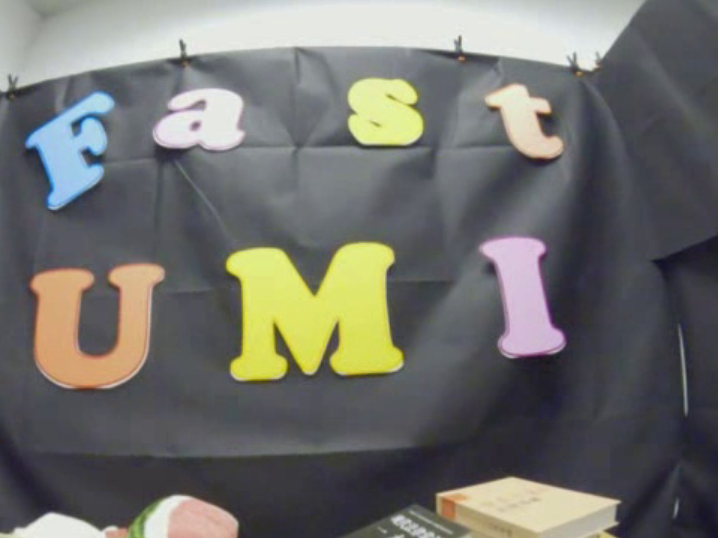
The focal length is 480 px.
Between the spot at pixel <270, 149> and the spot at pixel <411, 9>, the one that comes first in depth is the spot at pixel <270, 149>.
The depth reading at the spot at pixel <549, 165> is 118.8 cm.
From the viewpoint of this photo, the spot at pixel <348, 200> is 110.2 cm away.
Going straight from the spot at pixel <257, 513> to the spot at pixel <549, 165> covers 118.7 cm.
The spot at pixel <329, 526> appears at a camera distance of 84.7 cm.
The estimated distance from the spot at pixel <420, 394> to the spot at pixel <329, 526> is 36.9 cm.
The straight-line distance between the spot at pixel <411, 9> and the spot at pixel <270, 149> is 87.5 cm.
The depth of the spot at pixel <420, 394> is 95.5 cm.
